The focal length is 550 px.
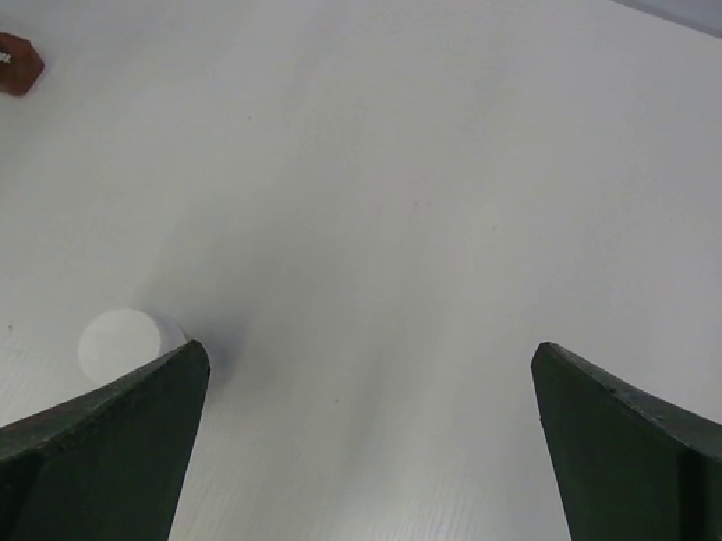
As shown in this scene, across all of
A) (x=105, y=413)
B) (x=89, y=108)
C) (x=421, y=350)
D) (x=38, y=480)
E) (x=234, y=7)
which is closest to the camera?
(x=38, y=480)

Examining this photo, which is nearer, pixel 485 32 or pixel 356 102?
pixel 356 102

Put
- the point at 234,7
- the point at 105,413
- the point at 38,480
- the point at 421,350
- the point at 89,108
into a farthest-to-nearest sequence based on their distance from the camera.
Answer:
the point at 234,7, the point at 89,108, the point at 421,350, the point at 105,413, the point at 38,480

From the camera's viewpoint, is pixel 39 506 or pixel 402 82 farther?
pixel 402 82

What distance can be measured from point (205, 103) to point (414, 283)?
0.206 meters

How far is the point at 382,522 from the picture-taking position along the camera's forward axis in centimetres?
31.9

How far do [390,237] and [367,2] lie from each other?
0.213 metres

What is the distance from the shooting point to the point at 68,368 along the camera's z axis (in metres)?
0.341

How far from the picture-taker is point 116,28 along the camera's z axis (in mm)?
433

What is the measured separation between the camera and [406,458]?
33.2 cm

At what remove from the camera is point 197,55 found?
16.83 inches

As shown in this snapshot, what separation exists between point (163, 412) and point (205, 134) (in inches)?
12.60

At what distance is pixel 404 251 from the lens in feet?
1.244

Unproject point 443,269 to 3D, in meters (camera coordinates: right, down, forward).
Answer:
(0.058, 0.000, 0.376)

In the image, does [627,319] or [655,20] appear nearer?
[627,319]

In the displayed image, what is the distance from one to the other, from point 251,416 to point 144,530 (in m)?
0.231

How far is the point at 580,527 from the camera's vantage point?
0.372 feet

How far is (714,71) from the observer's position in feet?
1.478

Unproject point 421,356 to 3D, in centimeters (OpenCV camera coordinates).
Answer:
(4.0, 5.6, 35.5)

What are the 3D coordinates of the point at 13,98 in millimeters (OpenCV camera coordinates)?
(-252, -125, 406)

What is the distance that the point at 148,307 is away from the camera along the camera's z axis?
357 millimetres

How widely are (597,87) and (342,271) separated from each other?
0.861 ft
